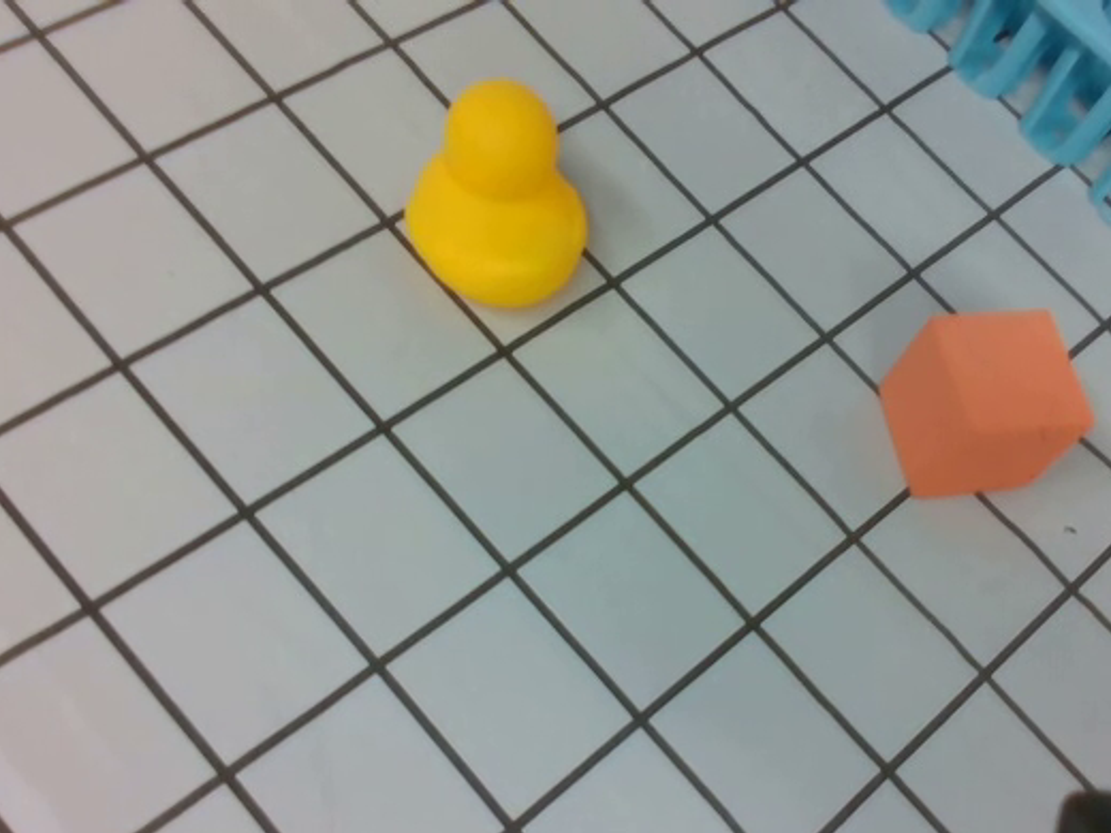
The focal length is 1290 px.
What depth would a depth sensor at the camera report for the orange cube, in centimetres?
approximately 33.1 cm
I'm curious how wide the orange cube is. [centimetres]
approximately 5.0 cm
